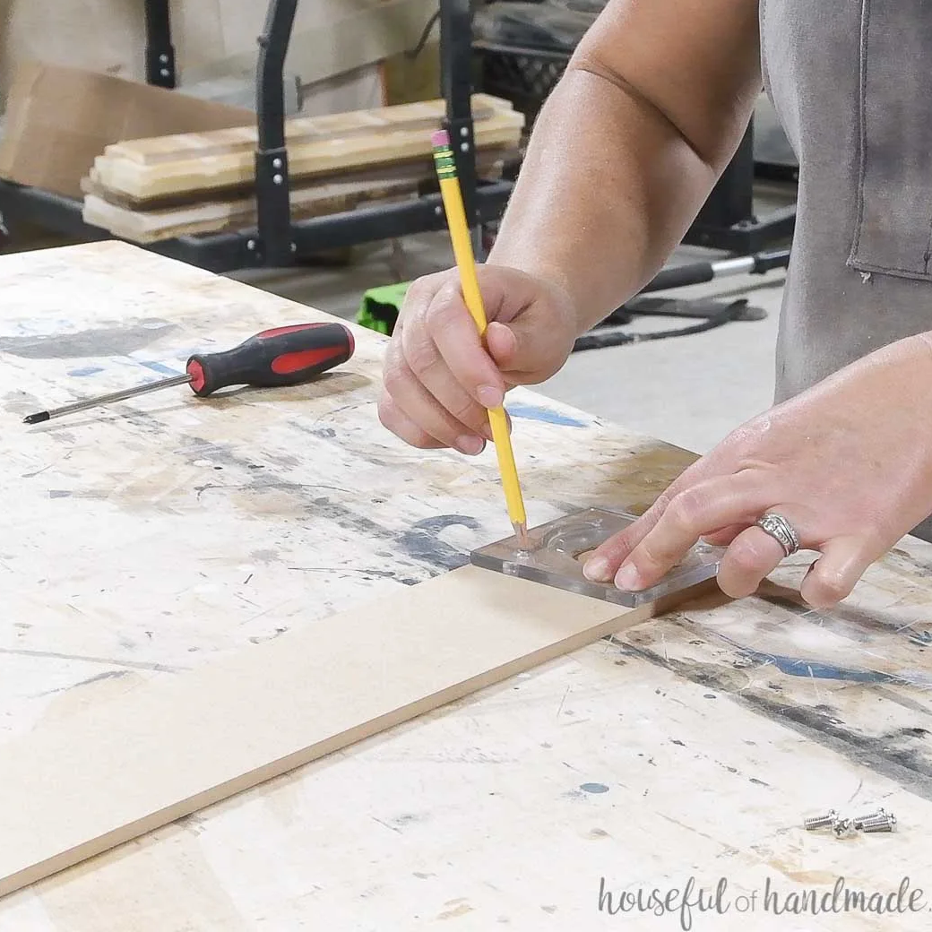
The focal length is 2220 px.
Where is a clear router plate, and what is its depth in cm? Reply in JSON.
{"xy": [582, 539], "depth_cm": 96.6}
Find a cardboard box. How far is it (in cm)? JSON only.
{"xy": [90, 122], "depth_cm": 242.9}
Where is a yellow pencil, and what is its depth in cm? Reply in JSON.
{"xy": [479, 320], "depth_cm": 101.4}
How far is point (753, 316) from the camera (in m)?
2.51
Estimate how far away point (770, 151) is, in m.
3.18
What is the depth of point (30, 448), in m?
1.06
